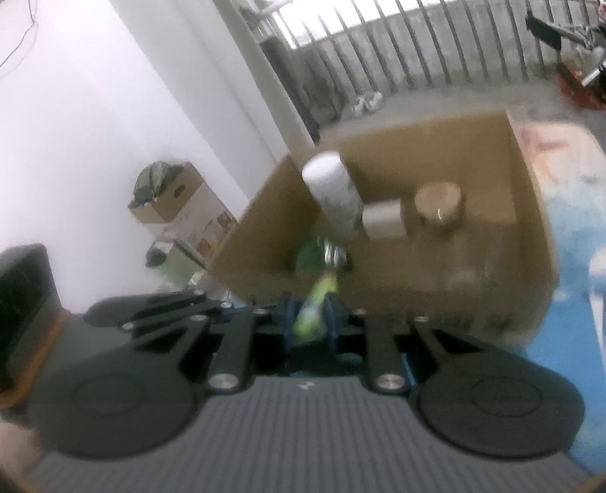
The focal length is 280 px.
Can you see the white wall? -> yep
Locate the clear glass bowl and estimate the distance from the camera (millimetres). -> not visible
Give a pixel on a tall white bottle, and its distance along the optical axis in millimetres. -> column 333, row 190, 346 millimetres
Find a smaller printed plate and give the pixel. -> not in frame
